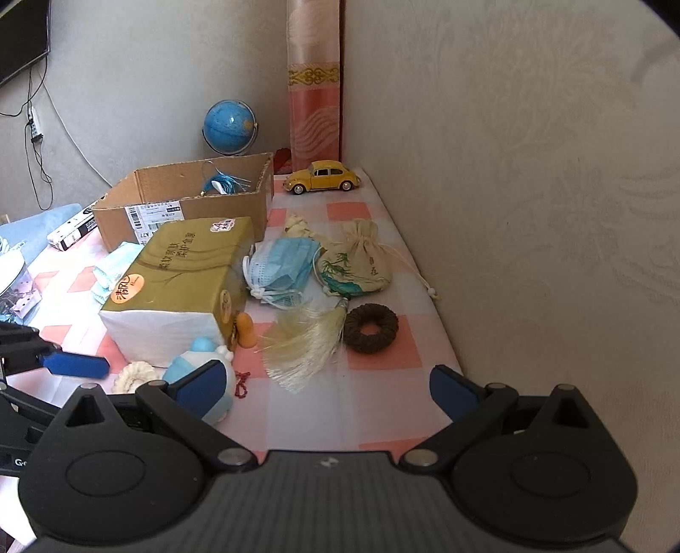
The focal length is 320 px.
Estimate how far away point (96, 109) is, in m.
0.94
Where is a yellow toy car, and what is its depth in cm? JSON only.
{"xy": [322, 175], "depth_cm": 46.2}
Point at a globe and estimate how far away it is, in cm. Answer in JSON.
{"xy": [230, 127], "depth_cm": 97.0}
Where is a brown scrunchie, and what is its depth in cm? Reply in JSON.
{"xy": [376, 314], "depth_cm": 24.6}
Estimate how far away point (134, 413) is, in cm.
7.1
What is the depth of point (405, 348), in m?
0.23
